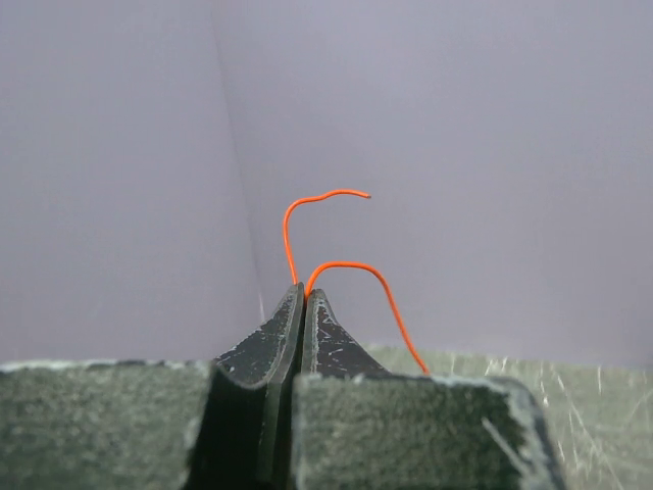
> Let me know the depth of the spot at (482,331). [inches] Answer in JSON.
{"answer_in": 30.5}
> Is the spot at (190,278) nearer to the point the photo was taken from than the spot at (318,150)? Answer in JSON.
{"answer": true}
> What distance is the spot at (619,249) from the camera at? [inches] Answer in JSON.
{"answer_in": 24.3}
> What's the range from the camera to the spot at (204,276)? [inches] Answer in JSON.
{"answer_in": 21.6}
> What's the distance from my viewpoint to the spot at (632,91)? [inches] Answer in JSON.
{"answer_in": 18.6}
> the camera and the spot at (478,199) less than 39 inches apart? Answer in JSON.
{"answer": true}
